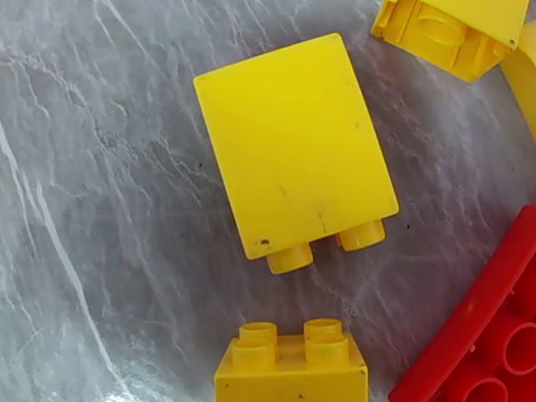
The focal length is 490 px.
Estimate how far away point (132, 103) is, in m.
0.128
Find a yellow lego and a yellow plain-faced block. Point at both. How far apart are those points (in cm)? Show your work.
Yellow lego: pixel (297, 151), depth ≈ 9.3 cm
Yellow plain-faced block: pixel (290, 392), depth ≈ 9.4 cm
Gap in the image plane ≈ 4.8 cm
Depth gap = 9.4 - 9.3 = 0.1 cm
Straight-line distance = √(gap in the image plane² + depth gap²) = √(4.8² + 0.1²) = 4.8 cm
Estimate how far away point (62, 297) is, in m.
0.131
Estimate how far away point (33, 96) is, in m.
0.131
